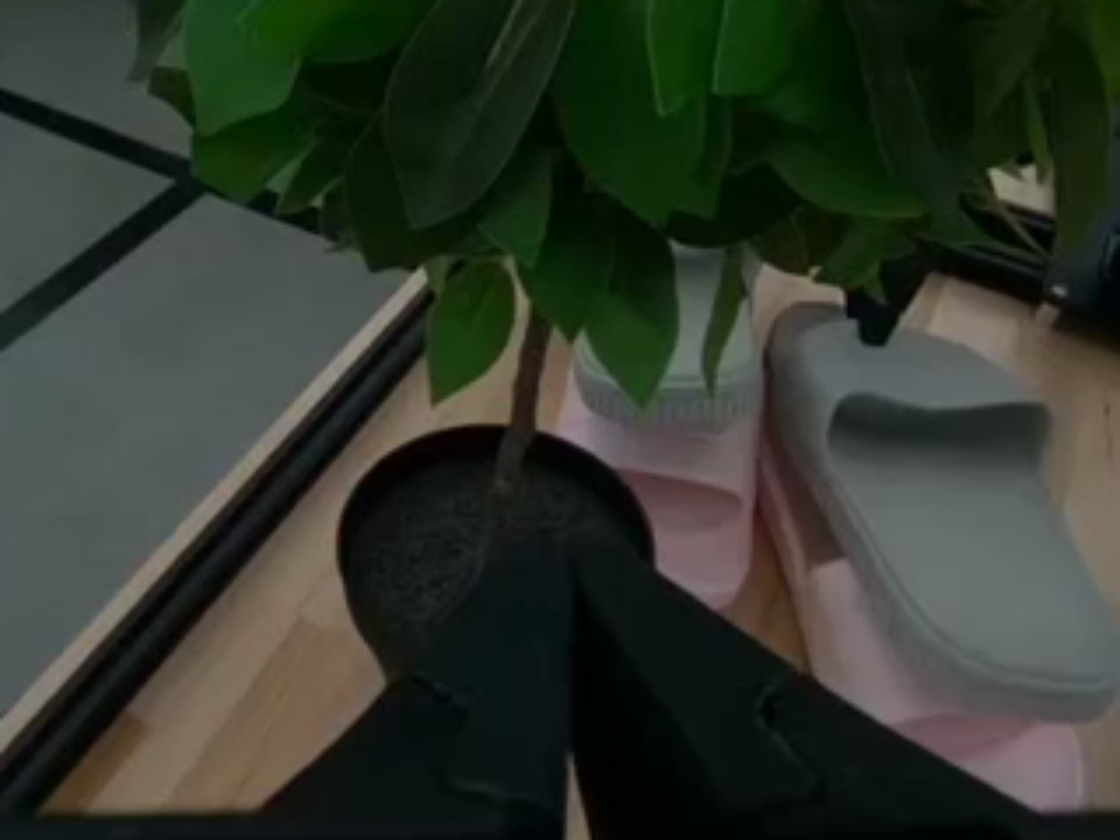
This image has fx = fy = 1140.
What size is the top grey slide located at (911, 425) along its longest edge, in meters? I'd say 0.20 meters.
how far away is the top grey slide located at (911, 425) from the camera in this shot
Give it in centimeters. About 51 centimeters.
